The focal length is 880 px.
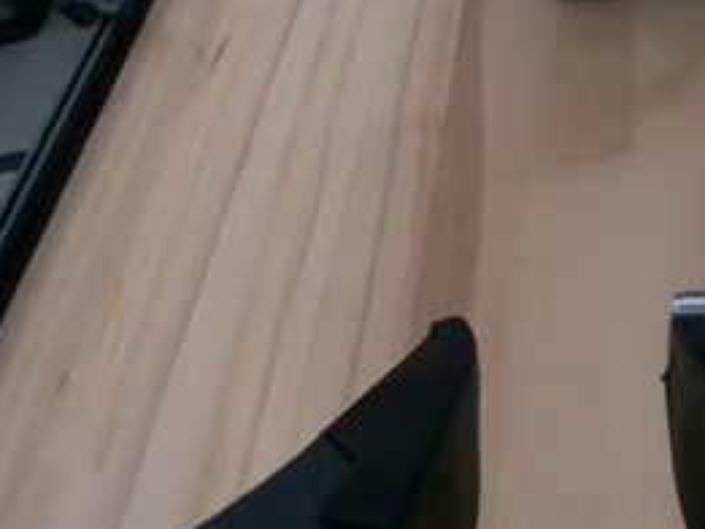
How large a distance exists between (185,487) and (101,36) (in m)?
0.34

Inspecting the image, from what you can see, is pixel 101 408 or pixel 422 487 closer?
pixel 422 487

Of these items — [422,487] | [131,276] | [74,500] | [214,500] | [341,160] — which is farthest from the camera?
[131,276]

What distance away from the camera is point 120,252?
47.9 cm

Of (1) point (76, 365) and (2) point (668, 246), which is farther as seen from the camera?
(1) point (76, 365)

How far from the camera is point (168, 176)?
496 millimetres

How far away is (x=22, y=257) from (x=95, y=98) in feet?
0.39

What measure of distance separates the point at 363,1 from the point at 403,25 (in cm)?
4.5

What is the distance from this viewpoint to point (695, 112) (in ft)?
1.12

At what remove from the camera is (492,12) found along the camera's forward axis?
440mm

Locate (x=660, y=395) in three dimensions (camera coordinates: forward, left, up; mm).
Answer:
(286, -104, -44)

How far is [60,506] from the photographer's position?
0.40m

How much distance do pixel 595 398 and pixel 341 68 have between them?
251 millimetres

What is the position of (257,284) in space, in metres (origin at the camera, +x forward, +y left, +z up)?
(0.414, 0.042, -0.009)

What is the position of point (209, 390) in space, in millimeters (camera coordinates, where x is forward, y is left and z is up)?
(392, 60, -53)

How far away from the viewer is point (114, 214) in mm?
501

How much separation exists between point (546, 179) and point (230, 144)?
19.3 centimetres

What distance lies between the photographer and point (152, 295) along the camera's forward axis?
1.465 feet

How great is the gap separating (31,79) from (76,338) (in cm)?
237.0

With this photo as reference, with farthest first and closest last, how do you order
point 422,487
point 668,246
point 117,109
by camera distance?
point 117,109
point 668,246
point 422,487

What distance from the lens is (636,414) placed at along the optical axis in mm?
286

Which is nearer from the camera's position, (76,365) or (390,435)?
(390,435)

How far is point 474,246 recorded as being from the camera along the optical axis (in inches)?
14.24
